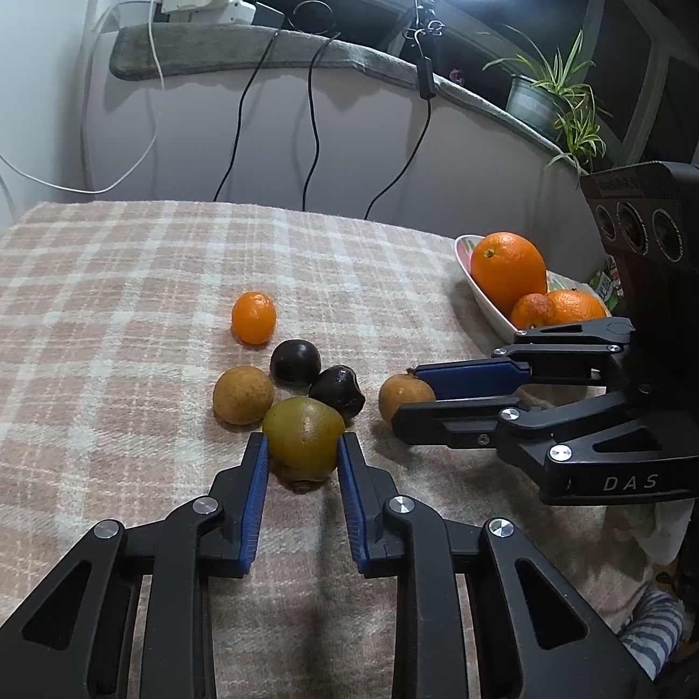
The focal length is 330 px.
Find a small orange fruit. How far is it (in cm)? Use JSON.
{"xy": [254, 312], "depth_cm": 16.6}
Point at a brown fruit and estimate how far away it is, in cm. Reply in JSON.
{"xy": [242, 399], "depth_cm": 13.2}
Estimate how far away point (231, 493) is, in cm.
8.6
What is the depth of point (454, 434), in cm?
11.1
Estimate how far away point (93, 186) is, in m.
0.369
